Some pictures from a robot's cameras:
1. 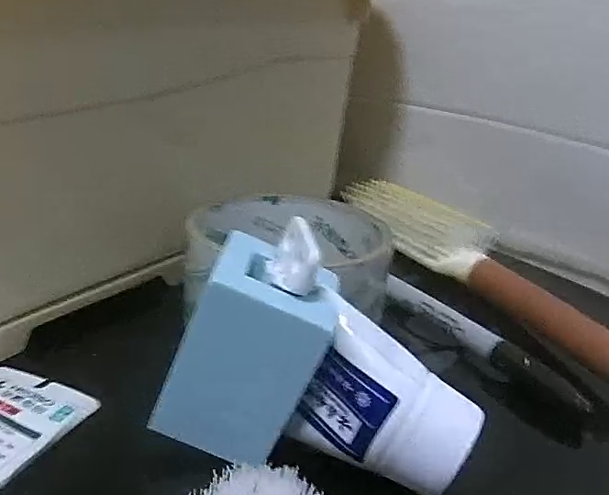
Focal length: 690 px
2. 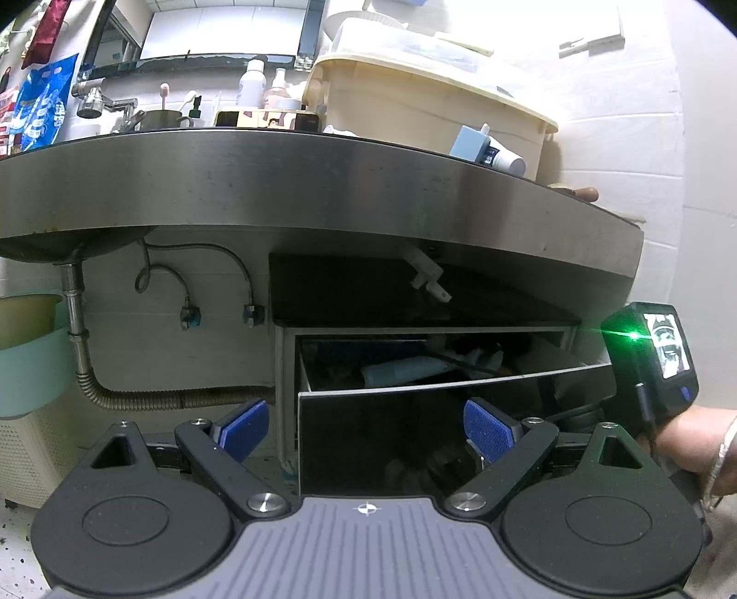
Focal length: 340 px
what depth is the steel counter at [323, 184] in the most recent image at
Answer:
The steel counter at [323, 184] in the most recent image sits about 24 cm away.
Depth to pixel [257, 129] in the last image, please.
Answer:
21 cm or so.
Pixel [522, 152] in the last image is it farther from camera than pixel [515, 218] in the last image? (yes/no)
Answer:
yes
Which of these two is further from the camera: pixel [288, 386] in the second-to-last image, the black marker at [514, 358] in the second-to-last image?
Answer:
The black marker at [514, 358] in the second-to-last image is deeper.
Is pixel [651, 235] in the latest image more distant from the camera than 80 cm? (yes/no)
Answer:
no
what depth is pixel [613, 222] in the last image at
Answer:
It's roughly 34 cm from the lens.
